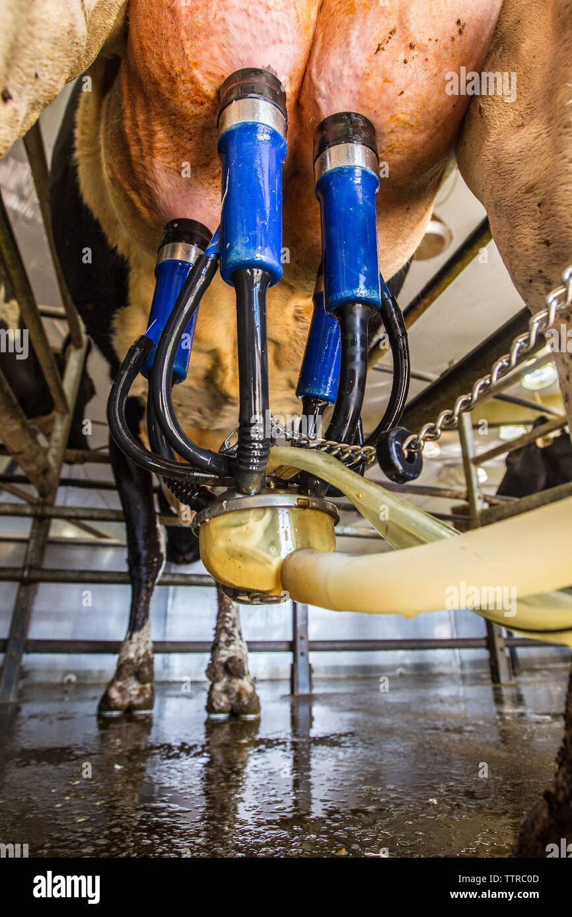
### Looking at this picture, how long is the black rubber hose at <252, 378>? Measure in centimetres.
about 17.9 centimetres

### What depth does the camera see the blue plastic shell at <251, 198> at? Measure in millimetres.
about 543 millimetres

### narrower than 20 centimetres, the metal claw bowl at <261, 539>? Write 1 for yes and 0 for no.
1

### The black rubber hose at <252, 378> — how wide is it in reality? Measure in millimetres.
about 22 millimetres

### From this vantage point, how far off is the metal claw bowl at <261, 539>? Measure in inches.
about 20.3 inches

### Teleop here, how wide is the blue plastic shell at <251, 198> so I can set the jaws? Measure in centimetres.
about 4.7 centimetres

